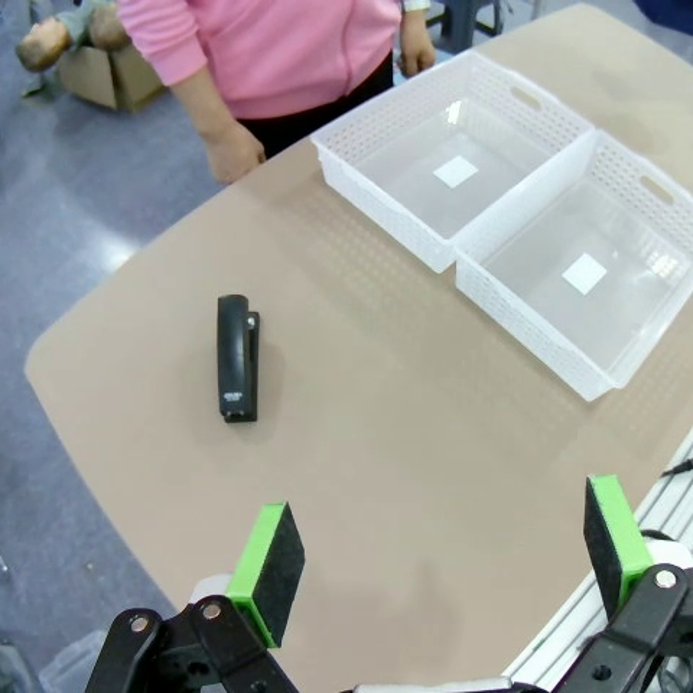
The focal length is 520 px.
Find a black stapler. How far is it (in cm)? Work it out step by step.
Location: (240, 325)
Endpoints: (238, 295), (238, 420)
Span in pixels = 420 - 295 = 125 px
True span ≈ 11.9 cm
Depth = focal length × true span / span in pixels = 520 × 11.9 / 125 = 49.5 cm
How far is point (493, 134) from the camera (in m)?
0.67
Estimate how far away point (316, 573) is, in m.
0.44
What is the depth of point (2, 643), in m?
1.05
